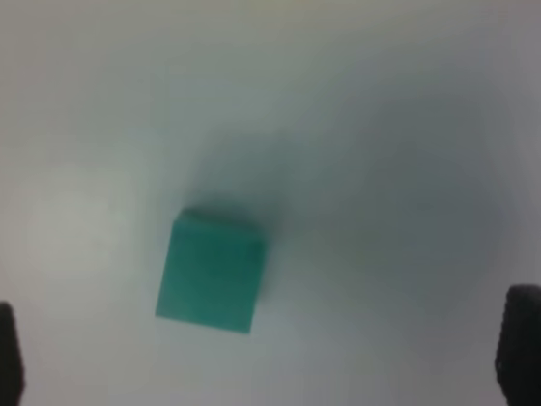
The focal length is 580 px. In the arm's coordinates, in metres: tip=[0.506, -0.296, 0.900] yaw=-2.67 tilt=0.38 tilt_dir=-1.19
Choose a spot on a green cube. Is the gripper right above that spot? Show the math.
Green cube: pixel (212, 272)
Where the gripper would land: (230, 249)
Offset right in the image ~ -0.007 m
Offset up in the image ~ -0.009 m
Image right, in the arm's axes = (cos(yaw), sin(yaw)) = (cos(-2.67), sin(-2.67)) = (-0.891, -0.454)
Image up, in the arm's axes = (-sin(yaw), cos(yaw)) = (0.454, -0.891)
Move = offset right * image right + offset up * image up = -0.007 * (-0.891, -0.454) + (-0.009) * (0.454, -0.891) = (0.002, 0.011) m
Goal = tip + move = (0.506, -0.296) + (0.002, 0.011) = (0.508, -0.285) m
Length of the move = sqrt(0.002**2 + 0.011**2) = 0.011 m
Lined up (within 0.02 m)? 0.011 < 0.02, so yes
